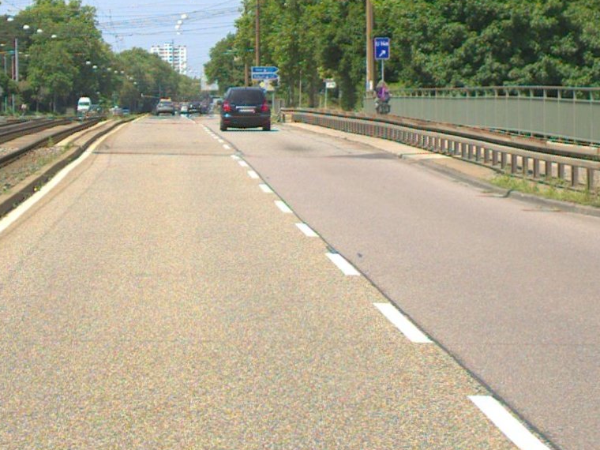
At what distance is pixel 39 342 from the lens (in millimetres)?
15805

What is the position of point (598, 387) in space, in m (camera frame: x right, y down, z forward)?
(1.52, 0.82, 13.92)

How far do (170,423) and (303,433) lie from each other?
0.63 meters

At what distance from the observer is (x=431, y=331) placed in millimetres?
17009

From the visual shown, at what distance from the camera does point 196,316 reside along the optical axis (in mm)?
17773

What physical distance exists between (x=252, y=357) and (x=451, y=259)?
939 cm

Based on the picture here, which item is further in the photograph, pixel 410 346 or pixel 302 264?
pixel 302 264

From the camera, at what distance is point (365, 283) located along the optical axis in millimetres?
20731

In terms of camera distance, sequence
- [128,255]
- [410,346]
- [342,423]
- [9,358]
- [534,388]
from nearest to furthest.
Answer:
[342,423] → [534,388] → [9,358] → [410,346] → [128,255]

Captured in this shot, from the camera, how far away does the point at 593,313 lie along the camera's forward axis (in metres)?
18.5

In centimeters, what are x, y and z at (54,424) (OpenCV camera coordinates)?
(-108, 88, 1197)

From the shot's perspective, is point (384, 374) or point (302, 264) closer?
point (384, 374)

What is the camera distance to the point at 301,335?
1658 centimetres

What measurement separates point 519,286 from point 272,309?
3.20 metres

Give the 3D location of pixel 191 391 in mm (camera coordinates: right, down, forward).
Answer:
(-533, 812, 13353)

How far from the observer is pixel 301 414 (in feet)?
40.9

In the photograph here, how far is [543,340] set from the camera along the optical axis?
1657 cm

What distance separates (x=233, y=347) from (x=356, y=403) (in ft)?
9.20

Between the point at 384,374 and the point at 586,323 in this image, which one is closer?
the point at 384,374

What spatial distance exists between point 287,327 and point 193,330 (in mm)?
694

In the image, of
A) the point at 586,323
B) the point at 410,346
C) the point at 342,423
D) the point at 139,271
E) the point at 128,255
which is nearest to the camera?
the point at 342,423

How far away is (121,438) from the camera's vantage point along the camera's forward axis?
1155cm

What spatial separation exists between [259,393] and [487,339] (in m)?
3.58
